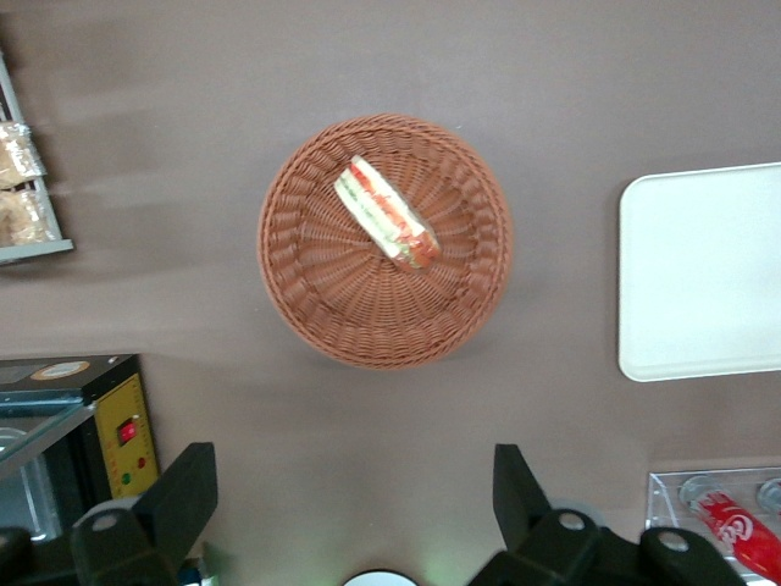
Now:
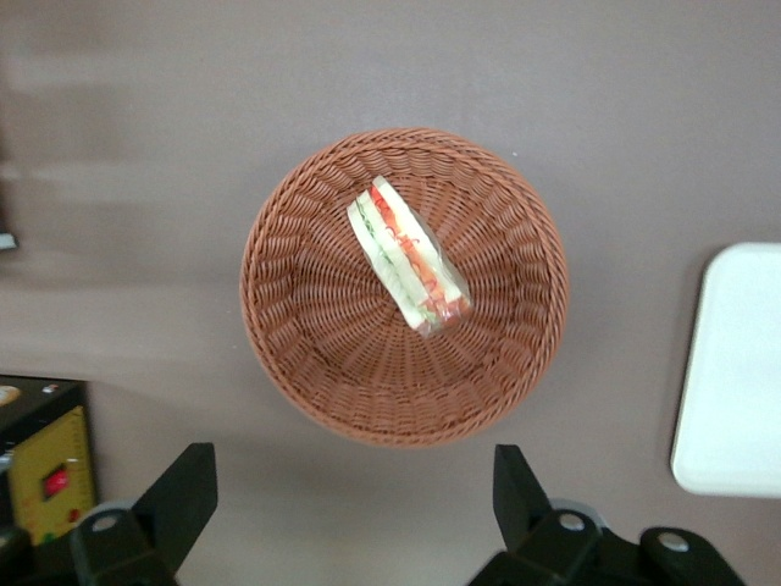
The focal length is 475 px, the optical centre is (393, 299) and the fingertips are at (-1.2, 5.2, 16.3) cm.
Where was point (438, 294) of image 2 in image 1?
[408, 231]
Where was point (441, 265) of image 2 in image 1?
[408, 211]
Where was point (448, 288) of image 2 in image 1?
[415, 225]
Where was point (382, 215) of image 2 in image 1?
[361, 183]
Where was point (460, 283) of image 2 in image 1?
[425, 224]
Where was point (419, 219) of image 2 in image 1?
[389, 183]
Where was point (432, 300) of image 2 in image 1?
[404, 236]
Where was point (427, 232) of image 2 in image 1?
[397, 193]
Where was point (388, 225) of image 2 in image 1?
[366, 189]
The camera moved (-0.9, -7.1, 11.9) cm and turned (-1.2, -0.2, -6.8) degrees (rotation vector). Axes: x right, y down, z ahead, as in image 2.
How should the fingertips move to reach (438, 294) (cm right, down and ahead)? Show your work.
In image 1: (408, 231)
Lens distortion: small
Corrected for the turn = (408, 231) rotated by (1.2, 0.2, 6.8) degrees = (418, 223)
Parallax in y = 223 - 294 = -71 px
Pixels from centre = 223 - 299 = -76 px
Depth = (focal length * move down - pixels from centre * move ahead) / parallax = (475 * (-7.1) - (-76) * 11.9) / (-71) = (-3372.5 - (-904.4)) / (-71) = -2468.1 / (-71) = 34.8 cm
Right of the camera = (x - centre x) * depth / focal length = (438 - 393) * 34.8 / 475 = 3.3 cm
Down from the camera = (y - centre y) * depth / focal length = (294 - 299) * 34.8 / 475 = -0.4 cm
From the fingertips = (right, down, depth) - fingertips = (3.3, -0.4, 34.8) - (-1.2, 5.2, 16.3) = (4.5, -5.6, 18.5) cm
Would closing now pinch that exact spot? no
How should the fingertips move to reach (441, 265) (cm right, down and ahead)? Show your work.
In image 1: (408, 211)
Lens distortion: small
Corrected for the turn = (408, 211) rotated by (1.2, 0.2, 6.8) degrees = (421, 203)
Parallax in y = 203 - 265 = -62 px
Pixels from centre = 203 - 299 = -96 px
Depth = (focal length * move down - pixels from centre * move ahead) / parallax = (475 * (-7.1) - (-96) * 11.9) / (-62) = (-3372.5 - (-1142.4)) / (-62) = -2230.1 / (-62) = 36.0 cm
Right of the camera = (x - centre x) * depth / focal length = (441 - 393) * 36.0 / 475 = 3.6 cm
Down from the camera = (y - centre y) * depth / focal length = (265 - 299) * 36.0 / 475 = -2.6 cm
From the fingertips = (right, down, depth) - fingertips = (3.6, -2.6, 36.0) - (-1.2, 5.2, 16.3) = (4.8, -7.8, 19.7) cm
Would closing now pinch that exact spot? no
